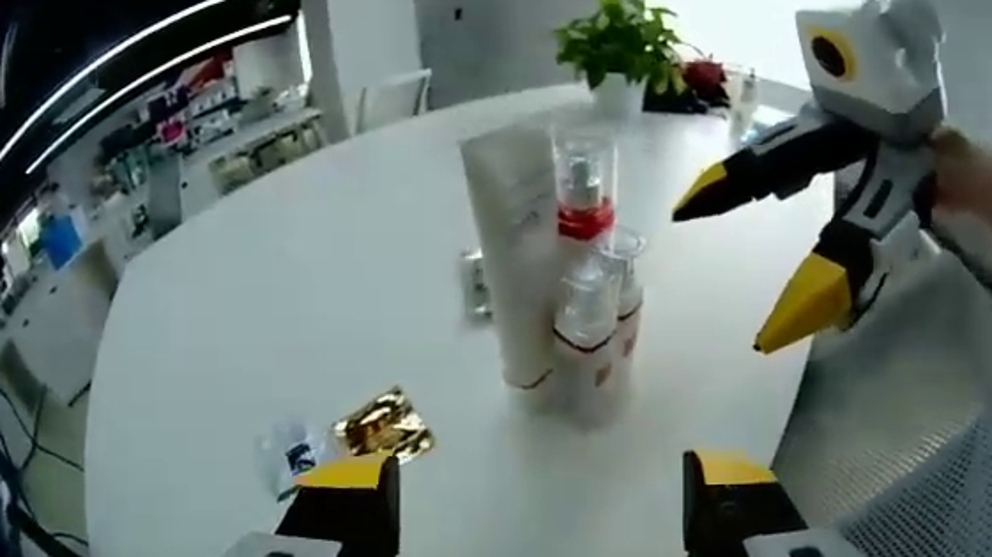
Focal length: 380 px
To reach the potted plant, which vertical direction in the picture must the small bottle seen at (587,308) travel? up
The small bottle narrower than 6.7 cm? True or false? true
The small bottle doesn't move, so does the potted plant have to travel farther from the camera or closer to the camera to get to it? closer
